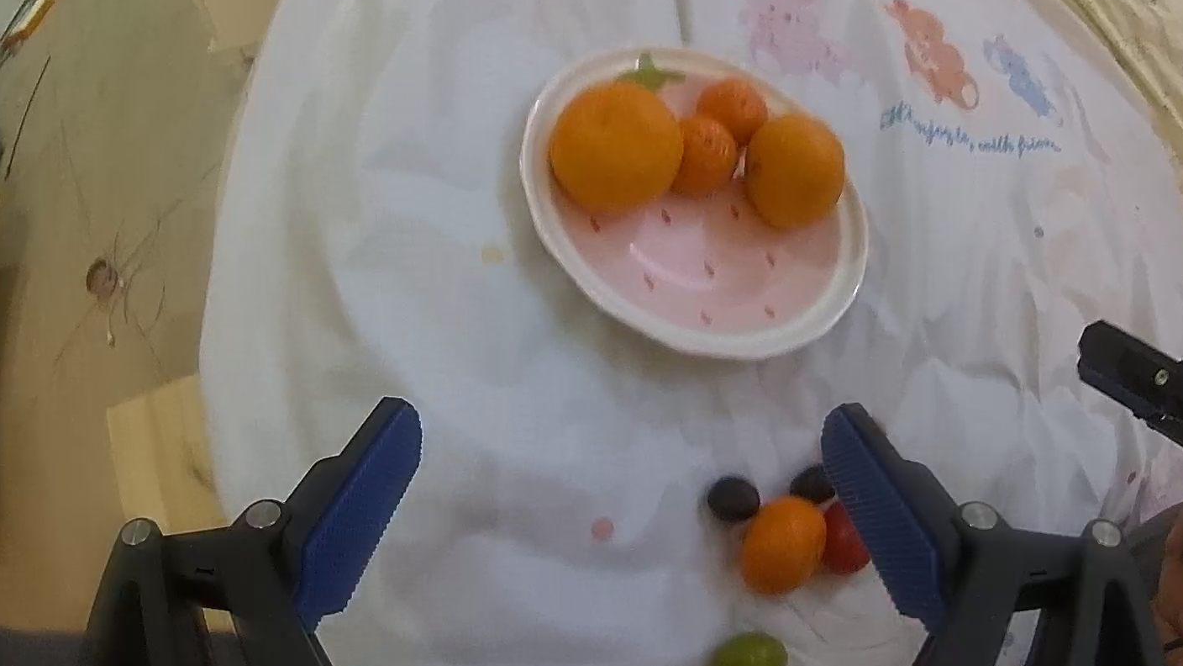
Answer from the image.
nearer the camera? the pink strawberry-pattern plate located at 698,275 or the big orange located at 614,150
Should be the big orange.

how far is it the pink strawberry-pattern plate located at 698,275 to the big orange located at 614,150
Best guess: 3.2in.

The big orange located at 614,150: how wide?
2.5in wide.

